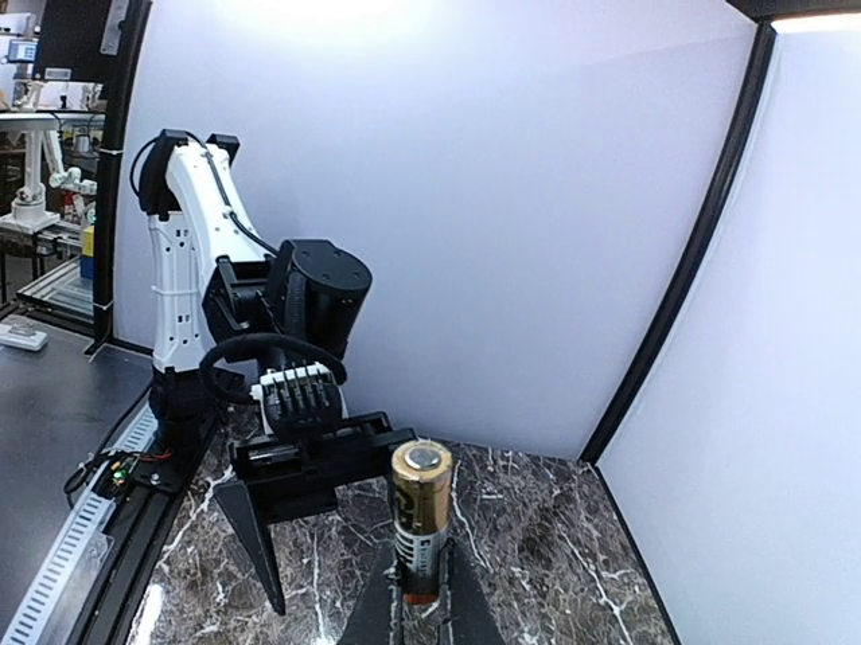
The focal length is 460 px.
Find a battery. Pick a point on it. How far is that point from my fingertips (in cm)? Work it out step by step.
Where the fingertips would meet: pixel (419, 557), depth ≈ 9.4 cm
Battery: pixel (420, 462), depth ≈ 8.2 cm
Ahead = object depth - fingertip depth = 8.2 - 9.4 = -1.2 cm
Right of the fingertips ≈ 0.0 cm
Down from the fingertips ≈ -2.6 cm
Total distance = √(ahead² + right² + down²) = √((-1.2)² + 0.0² + (-2.6)²) = 2.9 cm
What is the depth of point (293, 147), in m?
0.638
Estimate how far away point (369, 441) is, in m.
0.260
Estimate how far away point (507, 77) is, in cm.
61.3
